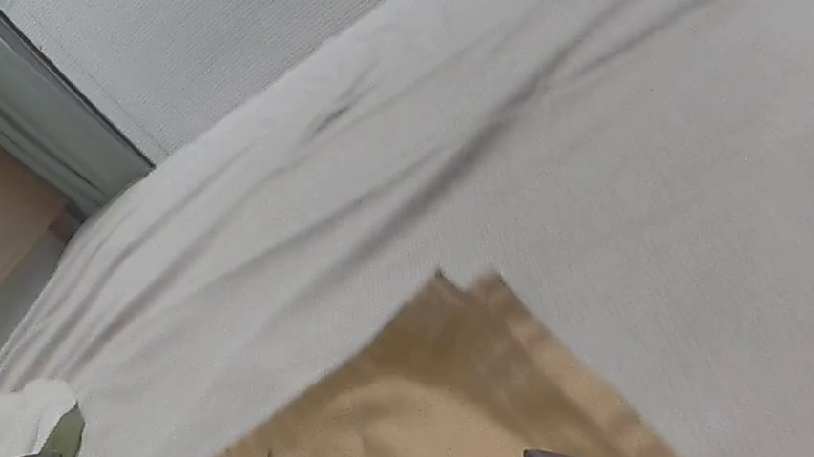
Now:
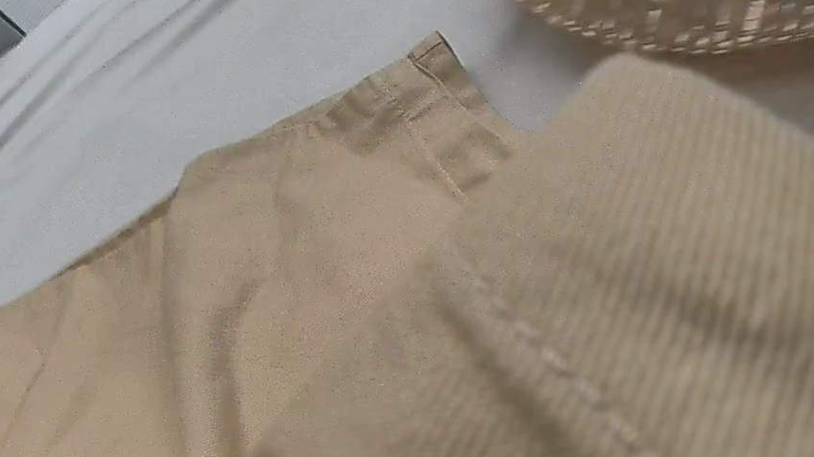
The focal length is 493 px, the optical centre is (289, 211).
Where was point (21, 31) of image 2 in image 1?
[150, 163]
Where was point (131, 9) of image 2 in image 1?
[276, 178]
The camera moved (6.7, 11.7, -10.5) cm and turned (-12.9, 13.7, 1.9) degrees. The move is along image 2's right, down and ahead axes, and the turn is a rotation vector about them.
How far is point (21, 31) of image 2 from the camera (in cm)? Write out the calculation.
Same point in image 1: (150, 163)
Lens distortion: too large to triangulate
Depth by eye ~ 124.5 cm
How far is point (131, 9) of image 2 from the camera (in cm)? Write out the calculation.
Same point in image 1: (276, 178)
Lens distortion: too large to triangulate
Depth by eye ~ 62.5 cm
